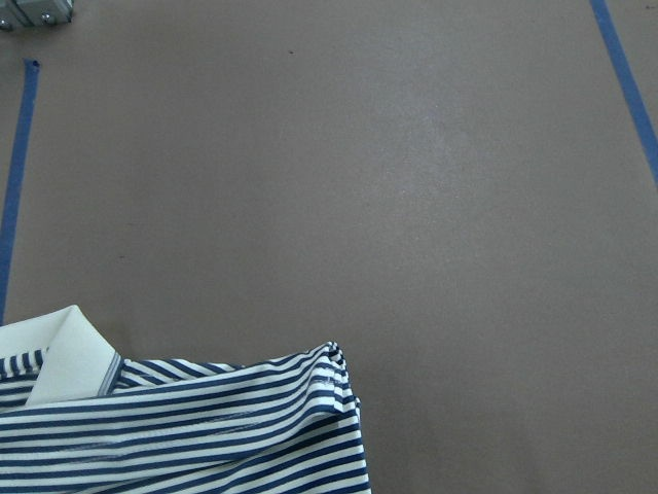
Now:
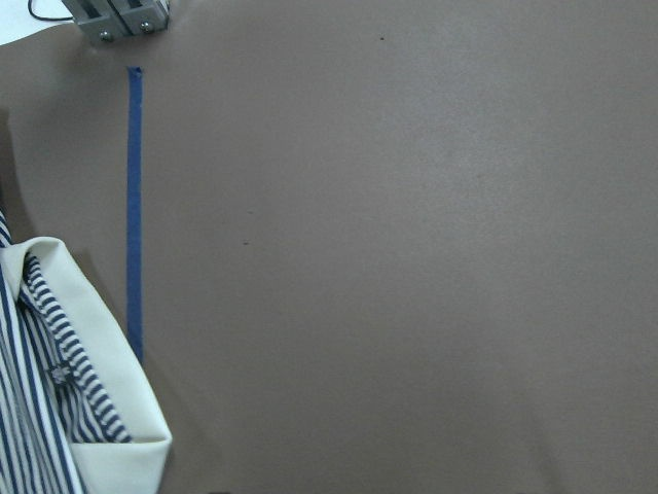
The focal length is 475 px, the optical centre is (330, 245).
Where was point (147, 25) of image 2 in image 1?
[48, 17]
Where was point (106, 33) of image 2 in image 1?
[3, 21]
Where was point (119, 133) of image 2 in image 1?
[6, 129]
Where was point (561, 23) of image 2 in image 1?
[472, 50]
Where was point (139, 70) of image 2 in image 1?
[36, 63]
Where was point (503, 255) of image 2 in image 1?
[385, 286]
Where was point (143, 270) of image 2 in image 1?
[11, 278]
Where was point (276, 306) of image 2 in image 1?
[146, 326]
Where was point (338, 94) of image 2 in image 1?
[240, 105]
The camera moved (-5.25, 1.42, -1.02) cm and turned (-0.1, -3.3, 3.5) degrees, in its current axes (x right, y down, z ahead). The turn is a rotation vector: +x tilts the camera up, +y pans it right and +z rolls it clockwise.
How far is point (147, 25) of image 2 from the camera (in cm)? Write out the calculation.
Same point in image 1: (48, 17)
Lens distortion: small
Corrected for the turn = (48, 17) rotated by (0.1, 3.3, -3.5) degrees = (71, 40)
Disparity in x = 71 - 147 = -76 px
Pixels from centre = 71 - 330 = -259 px
Depth = (focal length * move right - pixels from centre * move ahead) / disparity = (475 * (-5.25) - (-259) * (-1.02)) / (-76) = (-2493.75 - 264.18) / (-76) = -2757.93 / (-76) = 36.3 cm
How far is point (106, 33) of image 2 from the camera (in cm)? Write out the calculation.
Same point in image 1: (3, 21)
Lens distortion: small
Corrected for the turn = (3, 21) rotated by (0.1, 3.3, -3.5) degrees = (29, 47)
Disparity in x = 29 - 106 = -77 px
Pixels from centre = 29 - 330 = -301 px
Depth = (focal length * move right - pixels from centre * move ahead) / disparity = (475 * (-5.25) - (-301) * (-1.02)) / (-77) = (-2493.75 - 307.02) / (-77) = -2800.77 / (-77) = 36.4 cm
